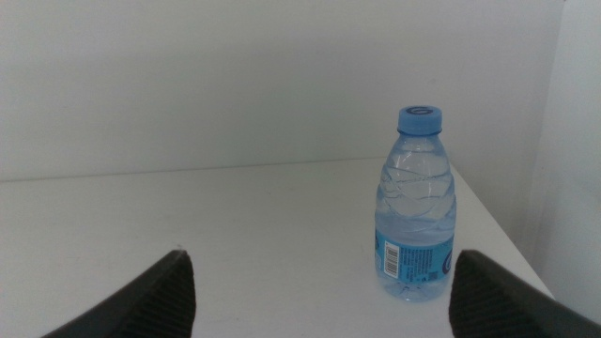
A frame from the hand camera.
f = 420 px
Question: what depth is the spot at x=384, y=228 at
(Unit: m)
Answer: 0.354 m

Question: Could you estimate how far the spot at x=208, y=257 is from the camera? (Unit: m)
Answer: 0.435 m

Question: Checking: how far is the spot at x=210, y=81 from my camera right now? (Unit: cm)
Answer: 60.1 cm

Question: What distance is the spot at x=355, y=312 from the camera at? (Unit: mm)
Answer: 359 mm

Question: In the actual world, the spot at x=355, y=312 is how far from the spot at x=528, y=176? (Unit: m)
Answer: 0.467 m

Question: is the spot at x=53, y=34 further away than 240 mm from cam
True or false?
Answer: True

